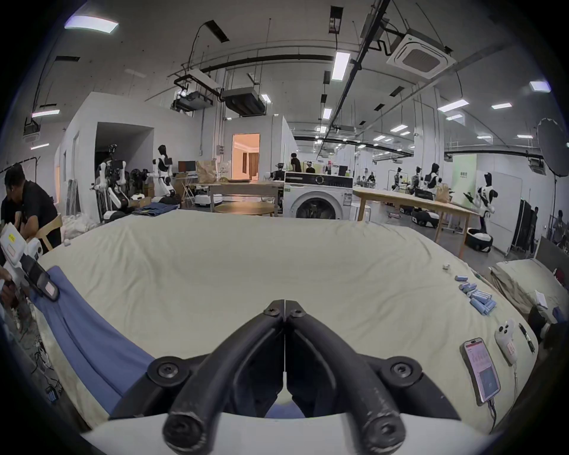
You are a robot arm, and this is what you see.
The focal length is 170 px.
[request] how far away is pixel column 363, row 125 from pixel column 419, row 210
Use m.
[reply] ~6.149 m.
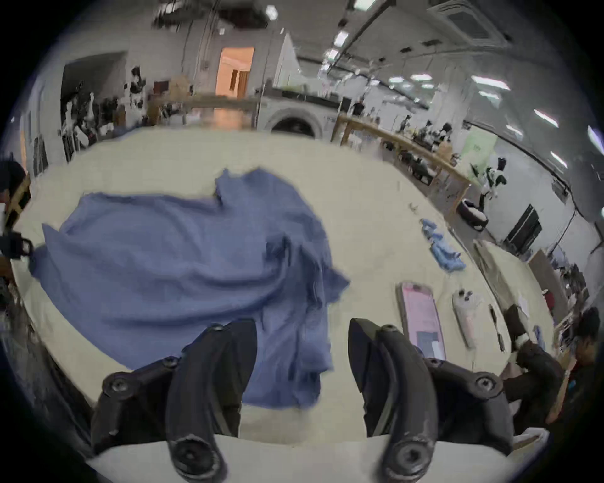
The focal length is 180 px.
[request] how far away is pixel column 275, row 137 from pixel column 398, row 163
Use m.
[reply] ~4.412 m.
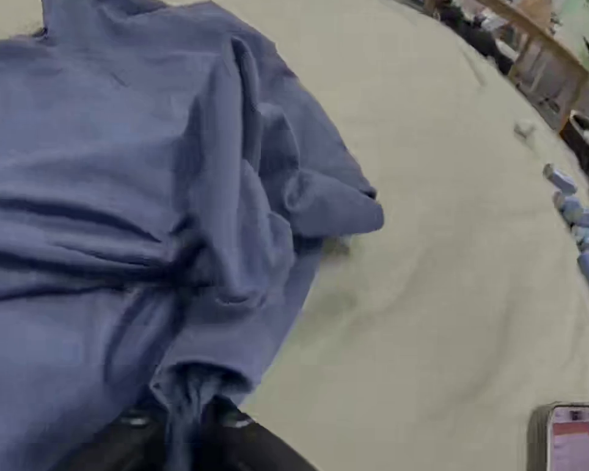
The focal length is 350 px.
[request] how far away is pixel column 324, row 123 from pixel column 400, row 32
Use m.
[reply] ~0.444 m.
